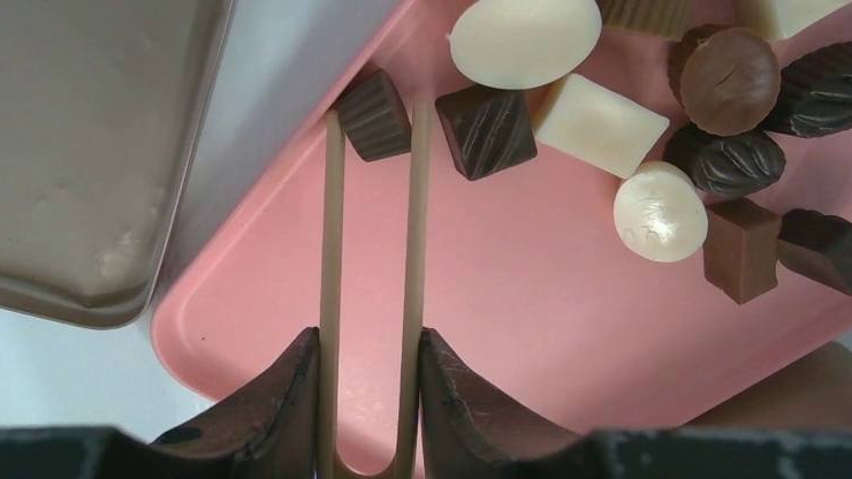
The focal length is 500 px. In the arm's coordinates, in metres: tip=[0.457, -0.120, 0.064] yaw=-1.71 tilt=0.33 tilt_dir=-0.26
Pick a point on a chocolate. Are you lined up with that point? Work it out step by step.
Chocolate: pixel (723, 66)
Going straight down, the gripper lands at: (365, 257)
Offset right in the image ~ 0.104 m
Offset up in the image ~ 0.070 m
Image right, in the arm's axes = (cos(yaw), sin(yaw)) = (cos(-1.71), sin(-1.71)) = (-0.139, -0.990)
Image up, in the arm's axes = (-sin(yaw), cos(yaw)) = (0.990, -0.139)
Move = offset right * image right + offset up * image up = 0.104 * (-0.139, -0.990) + 0.070 * (0.990, -0.139) = (0.055, -0.113) m
New position = tip + move = (0.457, -0.120) + (0.055, -0.113) = (0.512, -0.233) m
Distance to move = sqrt(0.055**2 + (-0.113)**2) = 0.126 m
Lined up (within 0.02 m)? 0.126 >= 0.02, so no
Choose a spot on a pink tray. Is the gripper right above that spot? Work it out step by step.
Pink tray: pixel (598, 331)
Going straight down, the gripper lands at: (365, 257)
Offset right in the image ~ 0.100 m
Offset up in the image ~ -0.039 m
Image right, in the arm's axes = (cos(yaw), sin(yaw)) = (cos(-1.71), sin(-1.71)) = (-0.139, -0.990)
Image up, in the arm's axes = (-sin(yaw), cos(yaw)) = (0.990, -0.139)
Move = offset right * image right + offset up * image up = 0.100 * (-0.139, -0.990) + (-0.039) * (0.990, -0.139) = (-0.053, -0.094) m
New position = tip + move = (0.457, -0.120) + (-0.053, -0.094) = (0.404, -0.214) m
Distance to move = sqrt((-0.053)**2 + (-0.094)**2) = 0.108 m
Lined up (within 0.02 m)? 0.108 >= 0.02, so no
